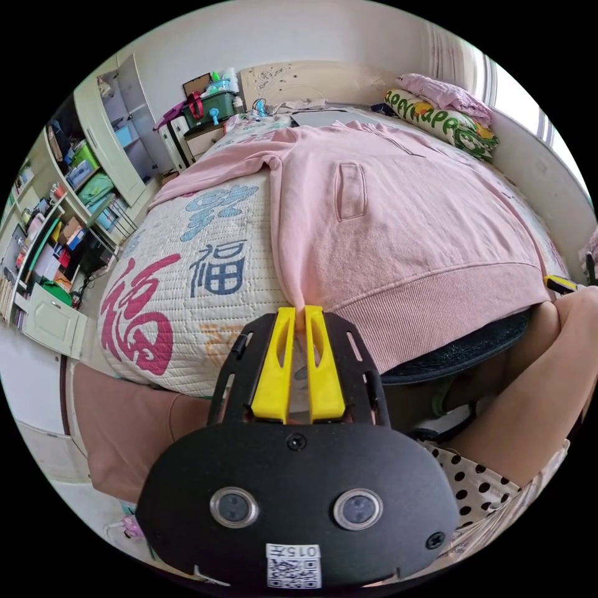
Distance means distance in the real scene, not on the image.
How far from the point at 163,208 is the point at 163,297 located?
0.329 m

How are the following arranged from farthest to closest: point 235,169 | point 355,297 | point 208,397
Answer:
point 235,169
point 208,397
point 355,297

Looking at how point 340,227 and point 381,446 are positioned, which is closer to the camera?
point 381,446

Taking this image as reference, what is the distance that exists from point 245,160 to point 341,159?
22.9 centimetres

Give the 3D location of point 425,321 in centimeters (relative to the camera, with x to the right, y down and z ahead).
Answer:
(13.7, 1.9, 16.4)

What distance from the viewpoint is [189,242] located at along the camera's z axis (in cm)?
25.3

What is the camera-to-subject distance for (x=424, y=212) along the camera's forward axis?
0.213 metres

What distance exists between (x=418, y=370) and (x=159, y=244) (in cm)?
45.3

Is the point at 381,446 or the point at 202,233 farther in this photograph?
the point at 202,233

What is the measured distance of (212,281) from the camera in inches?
8.27

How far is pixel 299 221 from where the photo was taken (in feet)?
0.729

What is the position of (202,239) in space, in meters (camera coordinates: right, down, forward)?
(-0.164, -0.108, 0.253)

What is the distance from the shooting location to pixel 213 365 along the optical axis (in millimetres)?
205

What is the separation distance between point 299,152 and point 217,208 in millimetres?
233

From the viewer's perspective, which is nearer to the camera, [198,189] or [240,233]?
[240,233]

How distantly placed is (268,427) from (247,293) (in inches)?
6.69

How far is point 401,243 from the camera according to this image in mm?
185

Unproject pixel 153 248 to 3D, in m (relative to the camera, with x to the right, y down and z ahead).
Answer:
(-0.284, -0.108, 0.254)

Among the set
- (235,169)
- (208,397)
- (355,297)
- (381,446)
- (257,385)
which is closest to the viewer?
(381,446)

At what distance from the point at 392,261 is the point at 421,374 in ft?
0.431

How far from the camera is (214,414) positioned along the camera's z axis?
0.188ft

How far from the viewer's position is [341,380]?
7.2 cm

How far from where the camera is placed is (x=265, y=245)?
0.231 meters
